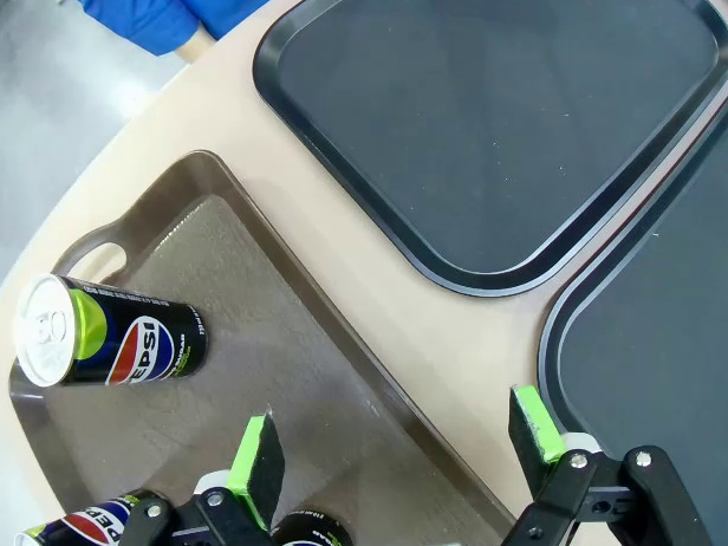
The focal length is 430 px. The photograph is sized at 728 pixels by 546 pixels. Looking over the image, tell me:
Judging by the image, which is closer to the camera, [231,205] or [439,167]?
[439,167]

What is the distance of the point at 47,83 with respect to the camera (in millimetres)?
1297

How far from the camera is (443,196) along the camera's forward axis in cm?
24.7

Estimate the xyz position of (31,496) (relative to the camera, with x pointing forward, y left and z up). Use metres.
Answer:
(0.279, 0.321, -0.215)

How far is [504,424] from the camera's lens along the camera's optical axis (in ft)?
0.73

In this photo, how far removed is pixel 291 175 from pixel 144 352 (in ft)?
0.46

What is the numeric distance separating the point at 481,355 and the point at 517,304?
1.38 inches

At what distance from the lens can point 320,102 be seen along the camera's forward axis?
0.27 m

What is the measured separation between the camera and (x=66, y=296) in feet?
0.49

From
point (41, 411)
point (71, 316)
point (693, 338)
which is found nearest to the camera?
point (71, 316)

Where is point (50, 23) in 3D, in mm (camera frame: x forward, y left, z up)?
(1385, 1504, 1192)

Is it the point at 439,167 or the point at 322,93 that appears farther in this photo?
the point at 322,93

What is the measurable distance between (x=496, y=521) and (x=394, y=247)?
0.17m

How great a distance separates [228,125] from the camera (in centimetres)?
28.3

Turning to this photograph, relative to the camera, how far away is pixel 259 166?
273mm

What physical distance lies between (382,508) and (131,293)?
18.5 centimetres

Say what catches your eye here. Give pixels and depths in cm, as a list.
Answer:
- brown tray (287,375): 24.7 cm

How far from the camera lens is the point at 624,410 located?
210 millimetres
